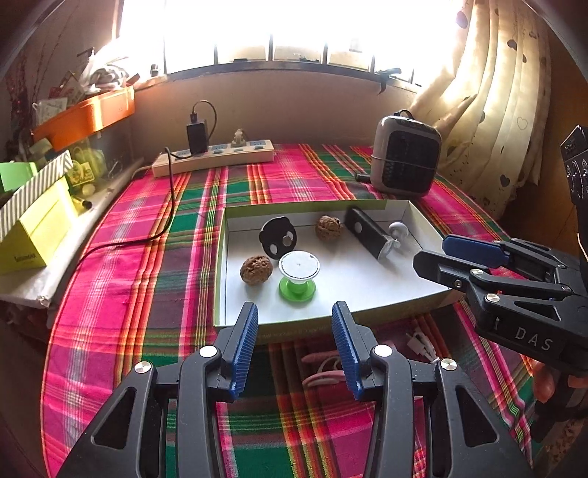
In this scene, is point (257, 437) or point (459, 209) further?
point (459, 209)

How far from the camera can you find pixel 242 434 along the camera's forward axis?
0.117 meters

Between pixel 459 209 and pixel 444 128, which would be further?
pixel 444 128

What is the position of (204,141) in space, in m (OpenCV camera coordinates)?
(-0.179, -0.218, 0.393)

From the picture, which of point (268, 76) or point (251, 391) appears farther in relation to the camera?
point (268, 76)

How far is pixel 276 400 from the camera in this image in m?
0.138

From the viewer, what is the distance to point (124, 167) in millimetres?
435

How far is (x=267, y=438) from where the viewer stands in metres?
0.116

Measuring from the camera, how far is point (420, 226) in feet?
0.853

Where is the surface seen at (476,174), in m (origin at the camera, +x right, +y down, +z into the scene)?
(0.646, -0.267, 0.578)

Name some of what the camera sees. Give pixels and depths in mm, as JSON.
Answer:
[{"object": "black cylinder", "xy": [368, 232], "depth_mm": 245}, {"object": "plaid tablecloth", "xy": [147, 257], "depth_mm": 230}, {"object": "shallow white-lined box", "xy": [368, 294], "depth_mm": 209}, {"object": "green-based spool", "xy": [298, 274], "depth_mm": 181}]

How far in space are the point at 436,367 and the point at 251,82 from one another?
0.622 metres

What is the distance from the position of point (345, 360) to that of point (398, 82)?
2.362 ft

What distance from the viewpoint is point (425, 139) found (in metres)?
0.284

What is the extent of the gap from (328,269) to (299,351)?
0.092 metres

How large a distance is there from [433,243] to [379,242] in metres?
0.077

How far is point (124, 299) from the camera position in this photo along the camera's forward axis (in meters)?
0.185

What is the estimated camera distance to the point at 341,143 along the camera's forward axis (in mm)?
572
